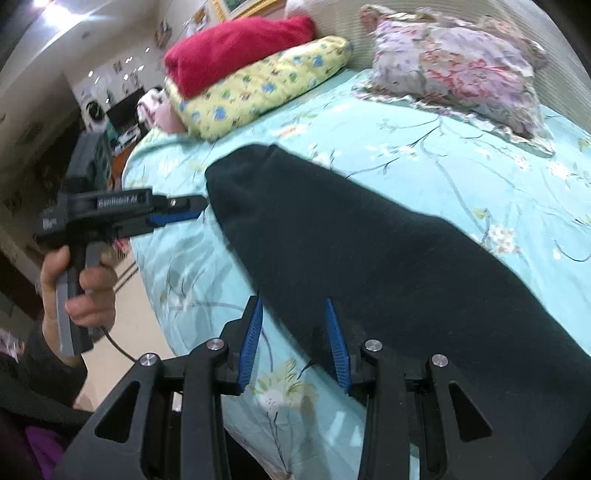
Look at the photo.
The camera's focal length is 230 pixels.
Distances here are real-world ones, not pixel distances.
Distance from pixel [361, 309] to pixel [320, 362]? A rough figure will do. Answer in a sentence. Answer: It comes to 5 centimetres.
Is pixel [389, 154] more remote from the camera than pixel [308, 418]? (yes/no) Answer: yes
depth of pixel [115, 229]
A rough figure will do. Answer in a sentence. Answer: It's roughly 19 centimetres from the lens.
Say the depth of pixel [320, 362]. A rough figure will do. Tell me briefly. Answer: Close to 15 centimetres.
